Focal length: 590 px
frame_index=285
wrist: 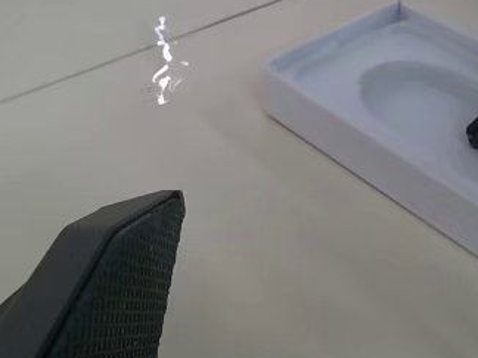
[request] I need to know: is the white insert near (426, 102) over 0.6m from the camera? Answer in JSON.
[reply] {"value": false}
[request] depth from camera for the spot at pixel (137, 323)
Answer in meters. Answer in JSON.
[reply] {"value_m": 0.084}
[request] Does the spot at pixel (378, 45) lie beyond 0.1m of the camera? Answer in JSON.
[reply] {"value": true}
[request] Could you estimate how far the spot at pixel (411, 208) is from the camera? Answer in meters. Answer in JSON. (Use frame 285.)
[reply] {"value_m": 0.216}
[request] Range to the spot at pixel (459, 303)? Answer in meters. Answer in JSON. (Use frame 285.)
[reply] {"value_m": 0.186}
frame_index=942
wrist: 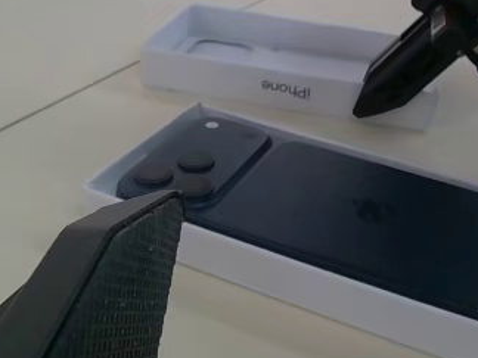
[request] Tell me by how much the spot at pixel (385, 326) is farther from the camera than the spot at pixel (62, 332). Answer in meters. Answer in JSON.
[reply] {"value_m": 0.143}
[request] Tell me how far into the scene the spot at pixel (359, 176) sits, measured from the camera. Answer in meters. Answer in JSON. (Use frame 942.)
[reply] {"value_m": 0.266}
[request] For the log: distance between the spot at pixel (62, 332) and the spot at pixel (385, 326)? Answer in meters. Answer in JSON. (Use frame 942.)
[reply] {"value_m": 0.164}
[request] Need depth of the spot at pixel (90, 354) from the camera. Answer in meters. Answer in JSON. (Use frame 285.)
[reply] {"value_m": 0.070}
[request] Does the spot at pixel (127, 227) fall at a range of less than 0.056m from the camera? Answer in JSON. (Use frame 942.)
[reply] {"value": false}
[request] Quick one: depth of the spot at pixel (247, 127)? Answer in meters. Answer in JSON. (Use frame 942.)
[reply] {"value_m": 0.295}
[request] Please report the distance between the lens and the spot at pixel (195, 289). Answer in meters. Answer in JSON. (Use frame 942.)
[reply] {"value_m": 0.232}
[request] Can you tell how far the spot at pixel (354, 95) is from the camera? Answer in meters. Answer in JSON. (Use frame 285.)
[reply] {"value_m": 0.264}
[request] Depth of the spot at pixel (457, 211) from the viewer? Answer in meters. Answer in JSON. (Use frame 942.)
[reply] {"value_m": 0.244}
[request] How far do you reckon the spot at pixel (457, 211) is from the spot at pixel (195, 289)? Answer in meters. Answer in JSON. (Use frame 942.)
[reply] {"value_m": 0.116}
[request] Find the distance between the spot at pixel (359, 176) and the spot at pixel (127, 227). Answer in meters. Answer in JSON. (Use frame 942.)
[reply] {"value_m": 0.196}
